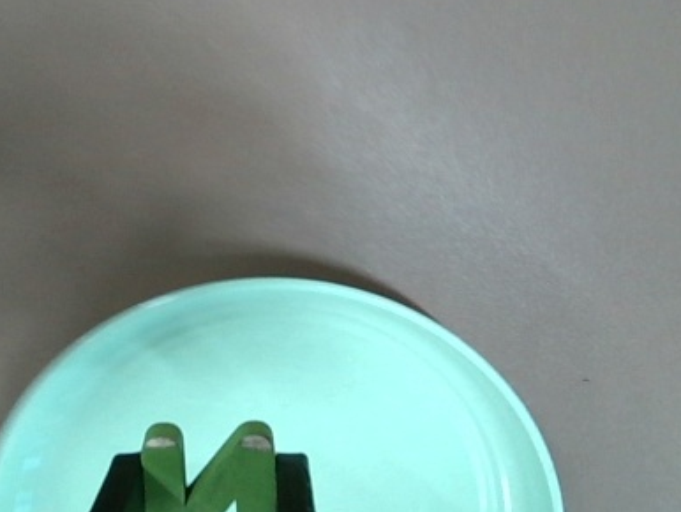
depth at the green letter @ x=200, y=496 (centimeters):
14.6
3D dist the green letter @ x=200, y=496 to the spot at pixel x=193, y=366 (centimeters):
9.3
the spot at pixel x=348, y=424 camera range (centimeters):
24.7
the spot at pixel x=193, y=366 camera depth (centimeters):
23.6
the spot at pixel x=307, y=101 distance from viewpoint (centimeters):
22.7
the spot at pixel x=269, y=375 distance from viewpoint (centimeters):
23.9
camera range to the spot at pixel x=517, y=25 (centimeters):
23.0
